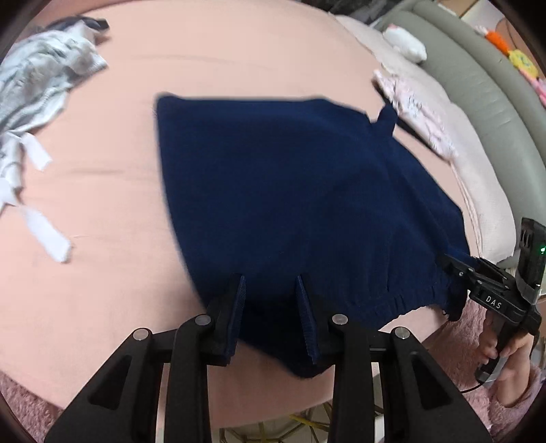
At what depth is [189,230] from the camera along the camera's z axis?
0.122 metres

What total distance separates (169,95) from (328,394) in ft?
0.961

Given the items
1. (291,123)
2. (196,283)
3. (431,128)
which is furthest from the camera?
(431,128)

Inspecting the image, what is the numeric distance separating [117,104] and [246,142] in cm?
14.1

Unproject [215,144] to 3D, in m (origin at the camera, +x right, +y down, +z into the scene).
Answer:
(-0.039, -0.059, 0.140)

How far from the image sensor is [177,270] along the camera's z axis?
0.118 meters

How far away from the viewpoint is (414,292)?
0.164 meters

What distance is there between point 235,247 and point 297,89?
21.7cm

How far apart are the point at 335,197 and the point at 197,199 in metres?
0.103

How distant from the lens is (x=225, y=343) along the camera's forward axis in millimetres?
66

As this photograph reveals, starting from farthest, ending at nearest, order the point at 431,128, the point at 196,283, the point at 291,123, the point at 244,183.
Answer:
the point at 431,128 > the point at 291,123 > the point at 244,183 > the point at 196,283

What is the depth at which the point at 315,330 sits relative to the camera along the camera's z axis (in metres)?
0.072

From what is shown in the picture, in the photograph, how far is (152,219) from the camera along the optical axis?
0.121 metres

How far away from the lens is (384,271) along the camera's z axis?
0.516 feet

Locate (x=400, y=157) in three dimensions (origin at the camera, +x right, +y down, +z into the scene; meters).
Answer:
(0.175, -0.090, 0.227)

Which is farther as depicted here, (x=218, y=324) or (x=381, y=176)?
(x=381, y=176)

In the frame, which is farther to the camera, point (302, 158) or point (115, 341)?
point (302, 158)

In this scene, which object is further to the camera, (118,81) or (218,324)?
(118,81)

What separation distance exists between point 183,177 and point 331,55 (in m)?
0.435

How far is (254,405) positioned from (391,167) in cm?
26.2

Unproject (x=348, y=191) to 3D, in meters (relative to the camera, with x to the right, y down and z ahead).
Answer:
(0.067, -0.029, 0.166)

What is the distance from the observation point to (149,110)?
0.146m

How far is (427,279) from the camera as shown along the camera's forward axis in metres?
0.172
